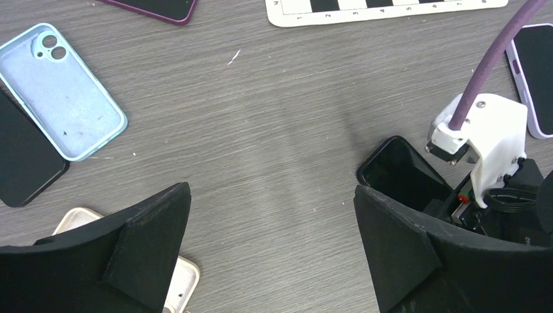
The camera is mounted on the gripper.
Tell me if the gripper is on the right or left side of the black phone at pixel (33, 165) as shown in the photo. Answer: right
Please indicate whether the robot's gripper is to the left or right of the blue case at pixel (60, 94) in the image. Answer: right
Which vertical direction in the image is the blue case at pixel (60, 94) from the black phone? Answer up or down. Answer: up
